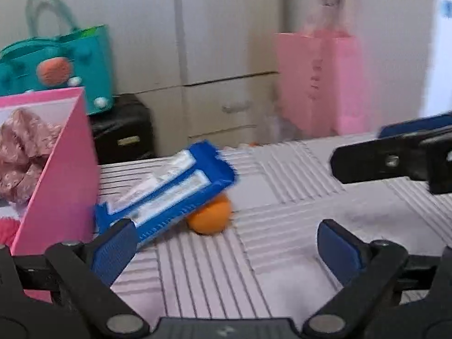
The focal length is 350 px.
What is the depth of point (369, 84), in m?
0.75
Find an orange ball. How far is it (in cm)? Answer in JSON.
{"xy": [210, 220], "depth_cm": 28.6}
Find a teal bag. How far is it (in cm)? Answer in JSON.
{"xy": [86, 51], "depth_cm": 76.6}
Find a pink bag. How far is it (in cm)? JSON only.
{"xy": [325, 92], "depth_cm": 80.3}
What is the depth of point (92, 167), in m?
0.34
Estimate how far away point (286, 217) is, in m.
0.32
